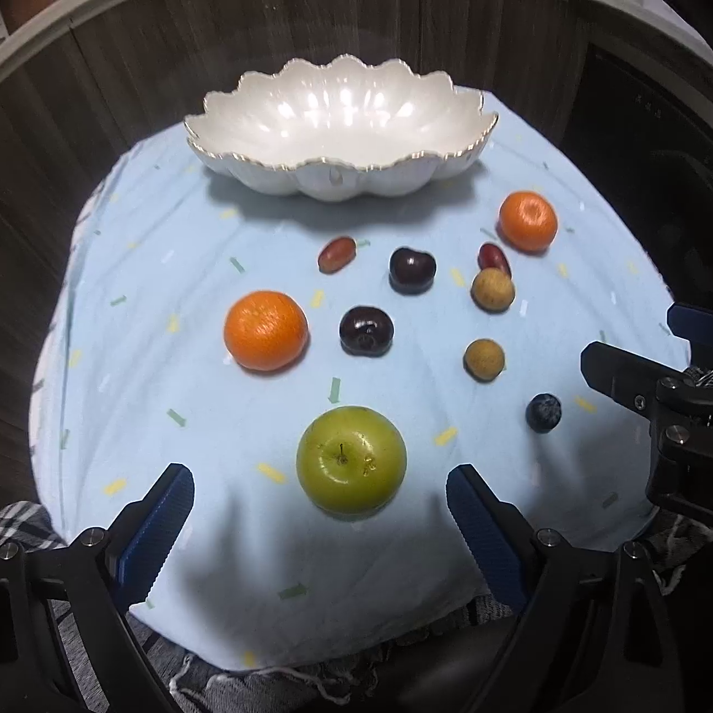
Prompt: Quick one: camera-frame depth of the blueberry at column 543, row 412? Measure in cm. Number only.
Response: 15.7

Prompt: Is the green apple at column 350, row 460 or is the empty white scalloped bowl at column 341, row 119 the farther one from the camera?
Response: empty white scalloped bowl

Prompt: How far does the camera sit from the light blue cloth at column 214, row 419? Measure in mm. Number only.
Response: 187

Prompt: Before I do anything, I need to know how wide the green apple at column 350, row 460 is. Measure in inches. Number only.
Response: 1.8

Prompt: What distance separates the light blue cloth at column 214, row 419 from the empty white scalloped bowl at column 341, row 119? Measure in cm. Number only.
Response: 35.3

